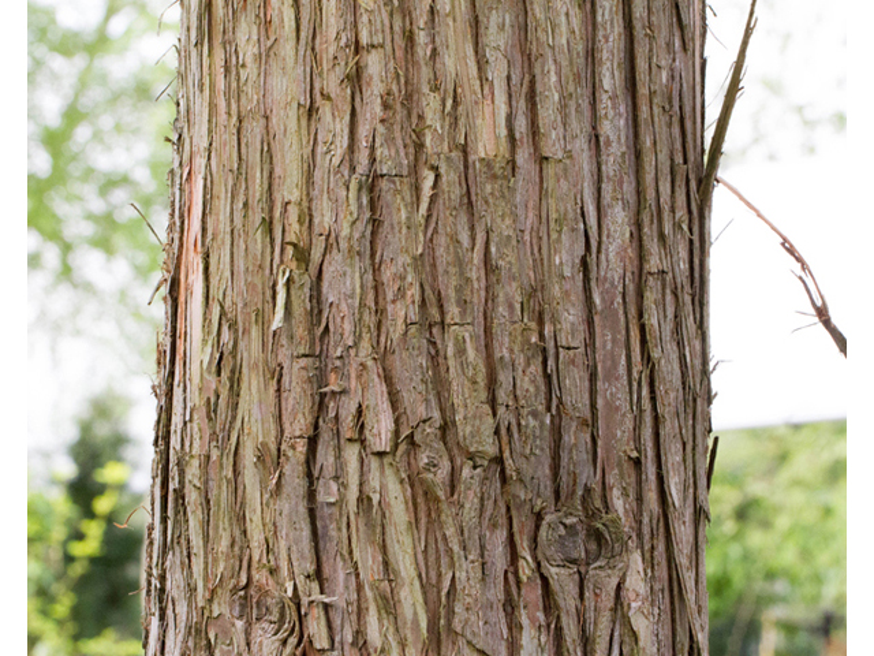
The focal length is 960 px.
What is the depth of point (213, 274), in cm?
81.9
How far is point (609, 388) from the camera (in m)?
0.766
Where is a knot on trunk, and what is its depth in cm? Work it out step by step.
Location: (561, 540)
Edge pixels: (560, 566), (563, 511)
Size in pixels = √((563 - 560)² + (566 - 511)²) = 55 px
Real size ≈ 4.2 cm
Distance = focal length × real size / size in pixels = 960 × 4.2 / 55 = 73.3 cm
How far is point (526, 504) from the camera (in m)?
0.739
